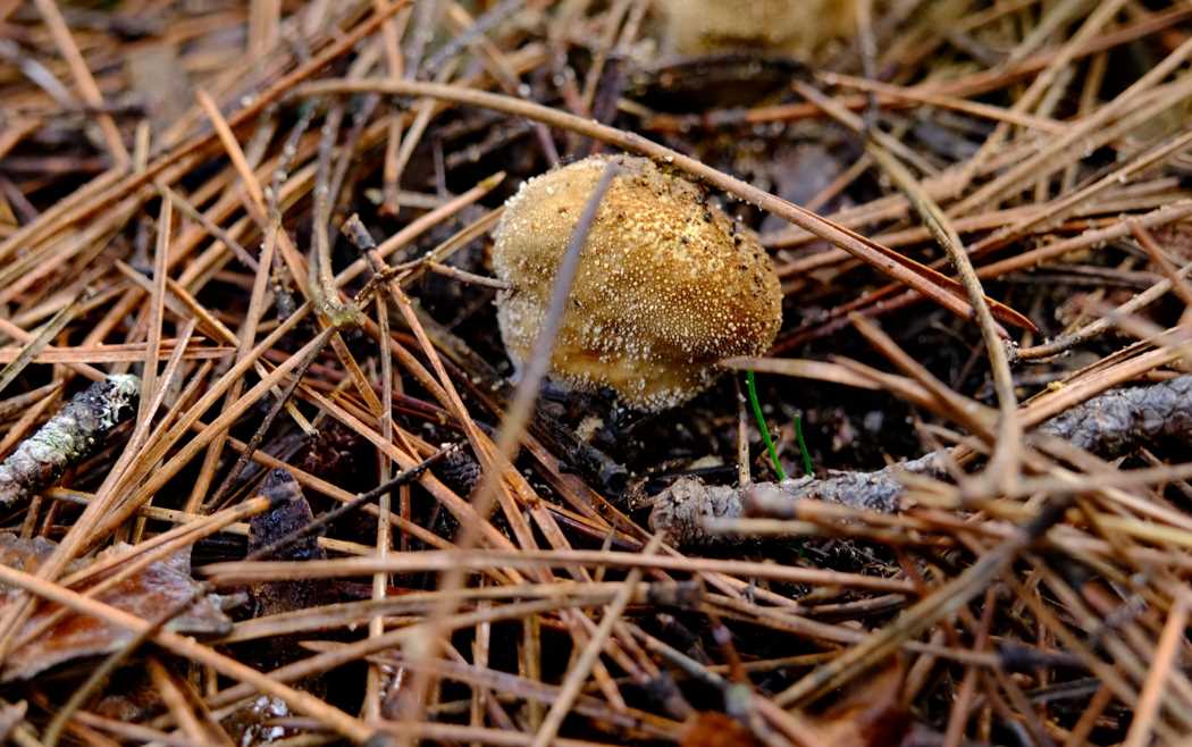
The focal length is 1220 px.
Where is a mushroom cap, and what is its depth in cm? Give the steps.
Location: (634, 282)
Edges: (495, 232), (773, 334)
Size in pixels = √((773 − 495)² + (334 − 232)²) = 296 px
True size ≈ 3.6 cm
Distance from the camera = focal length × true size ÷ size in pixels = 1220 × 3.6 ÷ 296 = 14.8 cm
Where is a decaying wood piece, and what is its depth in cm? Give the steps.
Location: (296, 550)
Edges: (282, 470), (287, 611)
Size in pixels = √((287 − 282)² + (611 − 470)²) = 141 px
True size ≈ 1.6 cm
Distance from the camera = focal length × true size ÷ size in pixels = 1220 × 1.6 ÷ 141 = 13.8 cm
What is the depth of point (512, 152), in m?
0.188
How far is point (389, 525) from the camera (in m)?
0.140
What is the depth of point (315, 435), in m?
0.149
